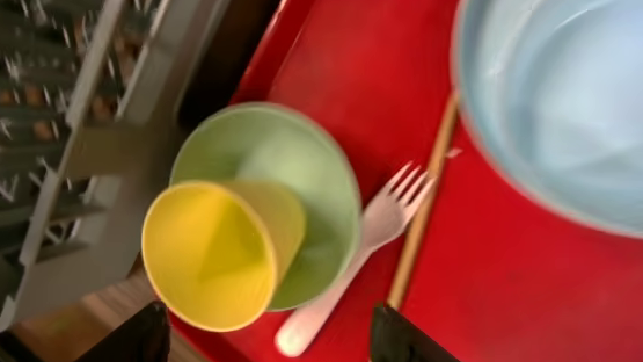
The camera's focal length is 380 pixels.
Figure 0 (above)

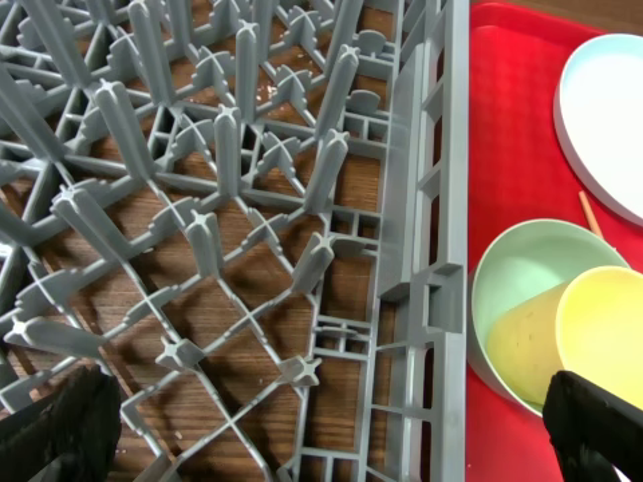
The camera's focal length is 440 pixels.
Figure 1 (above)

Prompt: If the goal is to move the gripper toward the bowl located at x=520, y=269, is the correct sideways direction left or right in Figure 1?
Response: Right.

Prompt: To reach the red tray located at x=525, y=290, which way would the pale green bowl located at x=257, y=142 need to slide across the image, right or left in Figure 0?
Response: Right.

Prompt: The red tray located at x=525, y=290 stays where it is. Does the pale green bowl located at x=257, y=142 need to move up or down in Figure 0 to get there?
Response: Down.

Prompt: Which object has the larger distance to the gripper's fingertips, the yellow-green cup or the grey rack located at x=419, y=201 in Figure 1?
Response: The yellow-green cup.

